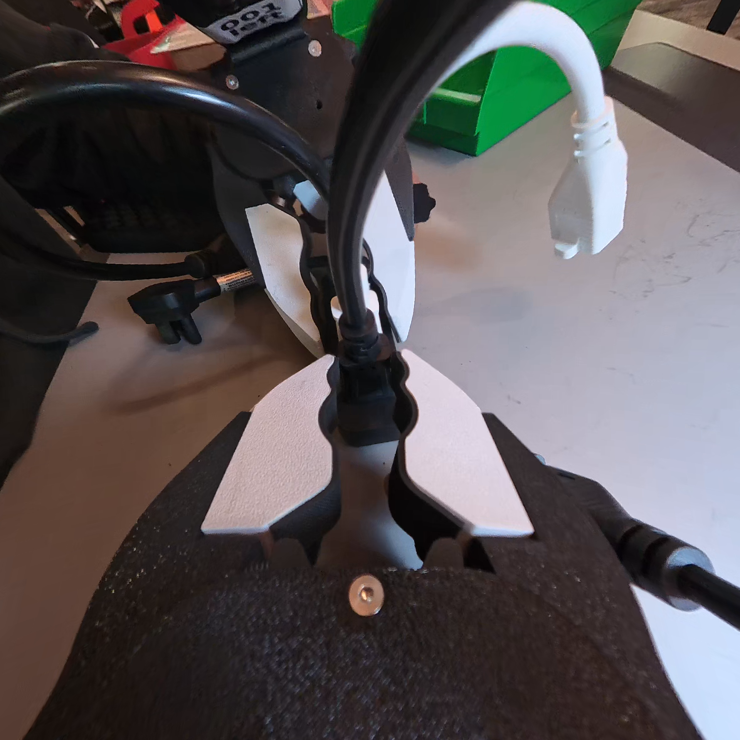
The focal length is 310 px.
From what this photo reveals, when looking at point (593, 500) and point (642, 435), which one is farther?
point (642, 435)

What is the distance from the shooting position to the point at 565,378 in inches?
7.00

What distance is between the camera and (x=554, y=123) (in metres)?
0.33

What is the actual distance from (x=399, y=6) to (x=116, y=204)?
40.2cm

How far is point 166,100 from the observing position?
7.3 cm

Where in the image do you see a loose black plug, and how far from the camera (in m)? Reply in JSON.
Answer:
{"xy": [168, 308], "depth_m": 0.202}

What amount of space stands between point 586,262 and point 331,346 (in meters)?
0.19

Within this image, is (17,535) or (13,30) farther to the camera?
(13,30)

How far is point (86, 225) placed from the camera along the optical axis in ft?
1.03

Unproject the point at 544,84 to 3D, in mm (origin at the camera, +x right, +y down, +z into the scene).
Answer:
(179, -291, 317)

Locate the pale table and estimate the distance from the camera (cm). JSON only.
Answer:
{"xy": [560, 400], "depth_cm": 17.1}

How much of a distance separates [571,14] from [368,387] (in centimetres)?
39.3

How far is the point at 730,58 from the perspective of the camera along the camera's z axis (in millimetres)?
360

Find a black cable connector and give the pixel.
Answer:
(648,548)

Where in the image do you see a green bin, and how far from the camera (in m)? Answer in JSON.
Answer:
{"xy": [500, 92], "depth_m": 0.276}

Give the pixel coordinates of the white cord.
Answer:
[560, 60]

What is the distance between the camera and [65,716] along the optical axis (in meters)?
0.04

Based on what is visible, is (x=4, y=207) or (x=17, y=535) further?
(x=4, y=207)

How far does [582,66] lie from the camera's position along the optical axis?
0.10 meters

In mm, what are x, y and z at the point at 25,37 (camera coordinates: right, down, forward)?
(-258, -249, 233)

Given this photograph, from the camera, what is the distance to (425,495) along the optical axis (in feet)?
0.22
